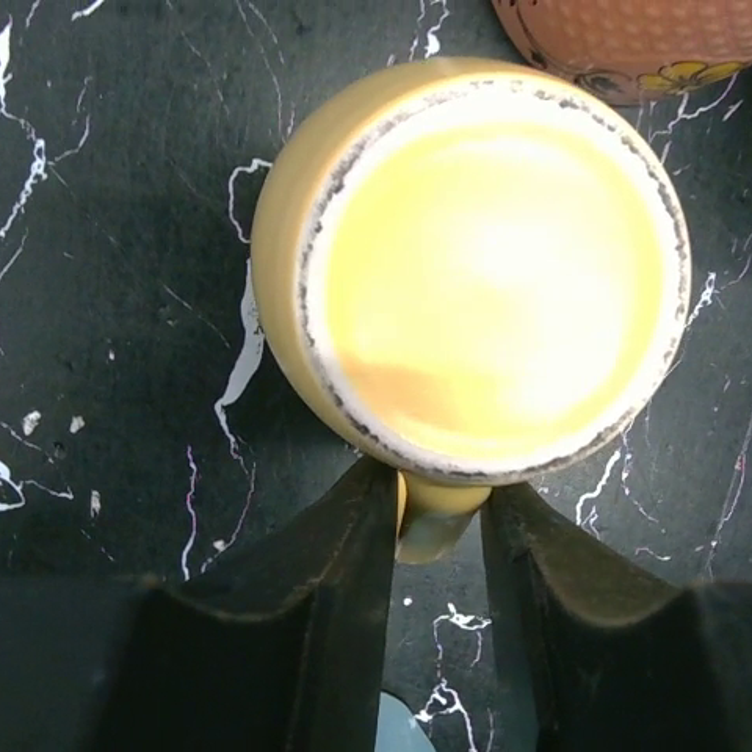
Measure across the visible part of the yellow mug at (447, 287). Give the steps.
True size ≈ 6.7 cm
Edges: (292, 384), (657, 158)
Size in the image = √((657 - 292)² + (384 - 158)²) = 429 px
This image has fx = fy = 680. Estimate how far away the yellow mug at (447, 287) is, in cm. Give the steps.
Depth = focal length · true size / size in the image = 680 · 6.7 / 429 = 10.6 cm
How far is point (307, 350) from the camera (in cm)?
9.9
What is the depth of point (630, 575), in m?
0.080
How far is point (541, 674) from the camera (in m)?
0.068
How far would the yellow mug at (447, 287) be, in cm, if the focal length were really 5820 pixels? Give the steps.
Depth = focal length · true size / size in the image = 5820 · 6.7 / 429 = 90.9 cm
